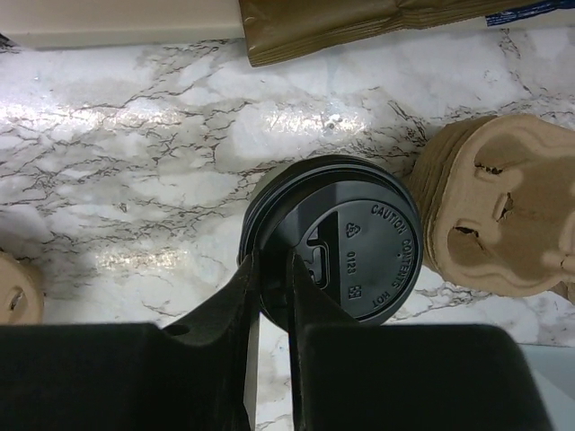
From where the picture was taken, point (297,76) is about 25.5 cm away.
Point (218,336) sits 6.9 cm from the camera.
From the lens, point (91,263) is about 26.2 cm away.
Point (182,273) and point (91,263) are 6.7 cm apart.
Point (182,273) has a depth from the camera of 27.3 cm.
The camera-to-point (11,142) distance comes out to 23.7 cm.
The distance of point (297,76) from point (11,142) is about 20.2 cm.
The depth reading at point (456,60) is 26.9 cm.
